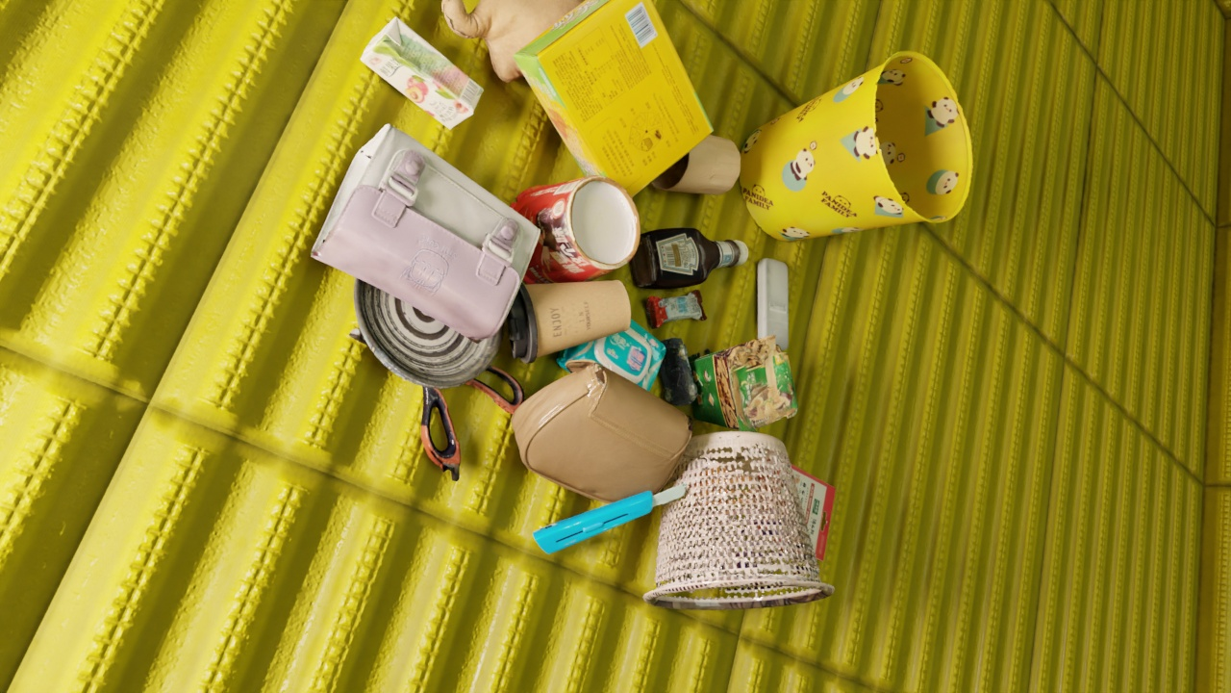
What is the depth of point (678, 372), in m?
1.140
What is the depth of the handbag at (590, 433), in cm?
101.0
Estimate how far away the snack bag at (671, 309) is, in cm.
117.9
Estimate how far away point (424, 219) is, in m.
0.850
